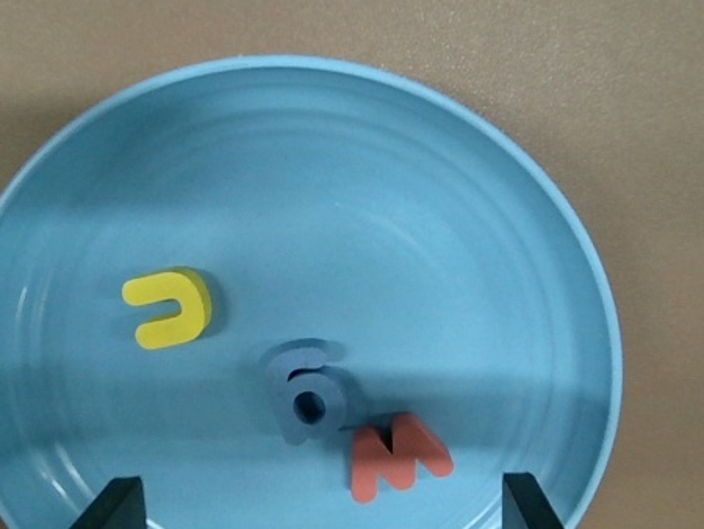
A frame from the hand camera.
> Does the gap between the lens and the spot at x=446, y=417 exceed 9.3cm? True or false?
True.
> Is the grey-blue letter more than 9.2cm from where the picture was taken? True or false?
True.
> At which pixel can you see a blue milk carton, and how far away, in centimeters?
I don't see the blue milk carton anywhere in the frame.
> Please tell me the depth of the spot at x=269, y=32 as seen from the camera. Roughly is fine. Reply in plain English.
It's 18cm away.
